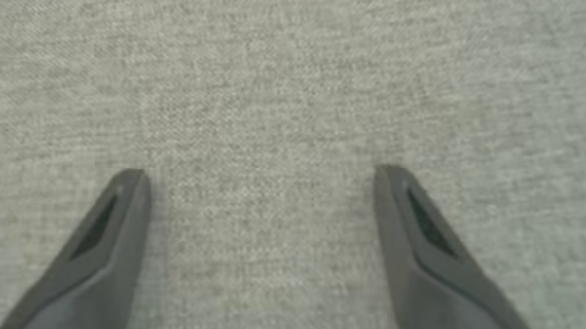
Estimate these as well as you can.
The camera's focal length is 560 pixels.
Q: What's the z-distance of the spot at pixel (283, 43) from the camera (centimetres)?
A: It's about 11.6 centimetres away.
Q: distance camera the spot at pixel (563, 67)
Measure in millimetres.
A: That's 111 millimetres.
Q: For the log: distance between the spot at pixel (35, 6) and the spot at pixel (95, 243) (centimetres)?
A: Around 6.9 centimetres, point to point.
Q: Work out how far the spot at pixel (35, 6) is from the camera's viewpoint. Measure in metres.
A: It's 0.124 metres away.
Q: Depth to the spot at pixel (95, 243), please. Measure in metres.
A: The depth is 0.085 metres.
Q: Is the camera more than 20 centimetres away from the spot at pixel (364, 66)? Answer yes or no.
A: no
